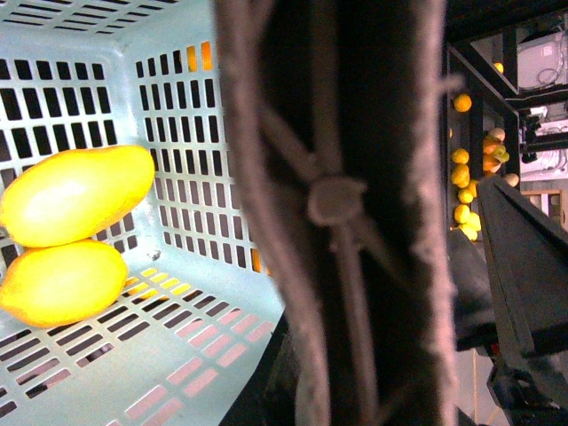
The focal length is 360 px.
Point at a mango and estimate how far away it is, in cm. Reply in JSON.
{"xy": [75, 193], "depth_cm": 23.4}
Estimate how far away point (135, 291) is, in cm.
31.3
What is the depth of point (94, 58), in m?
0.281
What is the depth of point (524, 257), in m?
0.152
